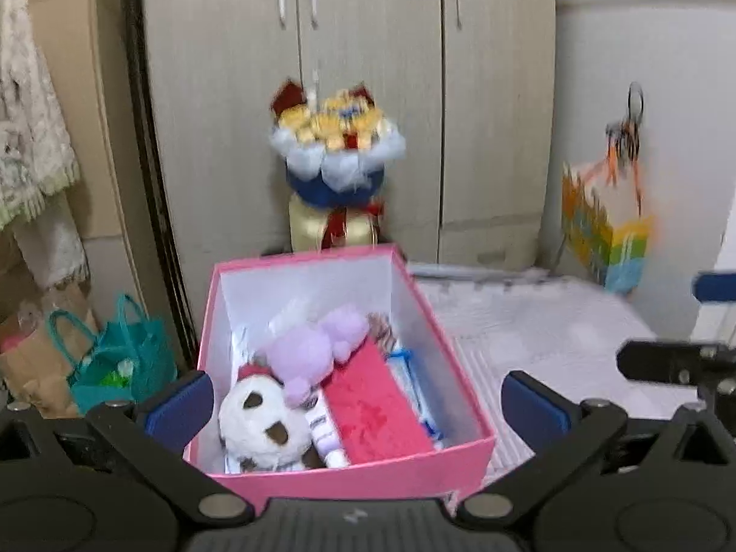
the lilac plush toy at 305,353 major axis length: 9.8 cm.
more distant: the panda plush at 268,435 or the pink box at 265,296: The pink box.
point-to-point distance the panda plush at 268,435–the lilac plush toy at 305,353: 8.5 cm.
